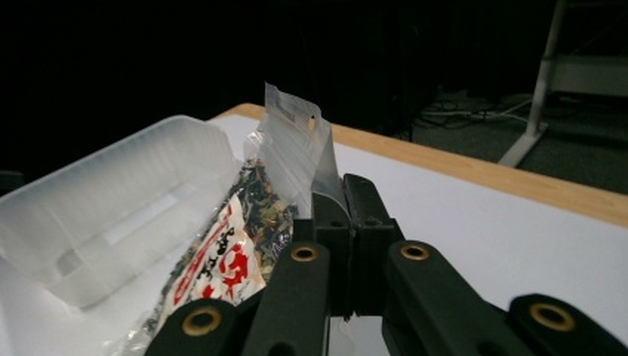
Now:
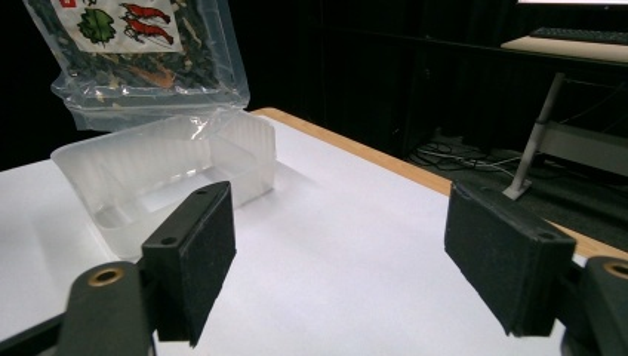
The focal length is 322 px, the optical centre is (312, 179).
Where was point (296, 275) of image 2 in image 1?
hidden
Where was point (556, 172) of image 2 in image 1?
[574, 108]
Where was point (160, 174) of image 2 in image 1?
[123, 203]
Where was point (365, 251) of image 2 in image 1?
hidden
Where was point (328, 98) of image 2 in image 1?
[316, 79]
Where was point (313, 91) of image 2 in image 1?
[299, 74]
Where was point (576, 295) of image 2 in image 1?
on the gripper
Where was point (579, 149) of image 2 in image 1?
[595, 78]
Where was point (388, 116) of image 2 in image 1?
[383, 84]
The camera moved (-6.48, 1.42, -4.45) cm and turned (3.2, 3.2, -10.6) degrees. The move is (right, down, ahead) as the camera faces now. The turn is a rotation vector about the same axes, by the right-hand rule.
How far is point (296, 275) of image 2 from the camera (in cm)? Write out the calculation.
In image 1: hidden, so can't triangulate
Estimated depth ≈ 33.0 cm
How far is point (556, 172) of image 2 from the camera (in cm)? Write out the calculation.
In image 1: (574, 108)
Lens distortion: small
Without the rotation = (574, 108) rotated by (-3.2, -3.2, 10.6) degrees = (550, 174)
Shift in x = 550 - 556 = -6 px, too small to triangulate
Estimated depth ≈ 182.8 cm
